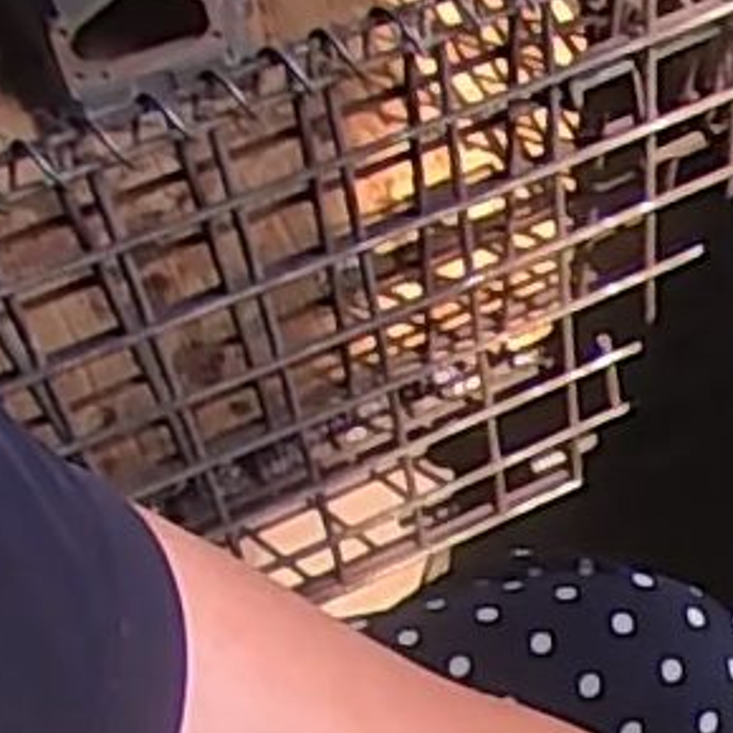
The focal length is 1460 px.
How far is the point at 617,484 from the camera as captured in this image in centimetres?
105.6

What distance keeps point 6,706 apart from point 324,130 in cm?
44.8

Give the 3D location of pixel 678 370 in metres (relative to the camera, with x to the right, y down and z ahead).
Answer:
(0.210, 0.003, 0.965)

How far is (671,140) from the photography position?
76.4cm

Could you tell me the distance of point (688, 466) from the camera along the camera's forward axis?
102.6 centimetres

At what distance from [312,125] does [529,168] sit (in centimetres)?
12.1

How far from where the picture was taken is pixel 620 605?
1.772 ft

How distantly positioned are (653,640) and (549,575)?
0.170 ft

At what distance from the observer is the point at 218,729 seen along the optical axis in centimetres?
27.4

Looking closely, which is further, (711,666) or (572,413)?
(572,413)

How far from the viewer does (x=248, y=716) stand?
0.280 m

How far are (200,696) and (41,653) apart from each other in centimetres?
3.4

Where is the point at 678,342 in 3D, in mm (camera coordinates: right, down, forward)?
(205, -16, 944)

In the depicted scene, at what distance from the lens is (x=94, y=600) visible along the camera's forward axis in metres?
0.261

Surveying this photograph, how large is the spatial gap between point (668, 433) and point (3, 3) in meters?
0.582

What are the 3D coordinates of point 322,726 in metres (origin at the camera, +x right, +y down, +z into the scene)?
(-0.009, 0.071, 0.291)

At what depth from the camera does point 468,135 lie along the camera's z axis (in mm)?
696

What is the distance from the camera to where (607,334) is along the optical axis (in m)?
0.828
